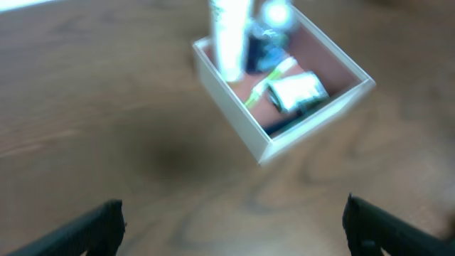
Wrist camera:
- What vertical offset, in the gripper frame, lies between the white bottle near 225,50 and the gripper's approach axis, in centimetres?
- up: 2.7 cm
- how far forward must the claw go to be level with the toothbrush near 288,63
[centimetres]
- about 38.9 cm
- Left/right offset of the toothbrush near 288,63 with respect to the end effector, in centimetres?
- right: 11.4 cm
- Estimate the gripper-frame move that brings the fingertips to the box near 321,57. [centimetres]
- right: 15.8 cm, up: 0.7 cm, forward: 33.6 cm
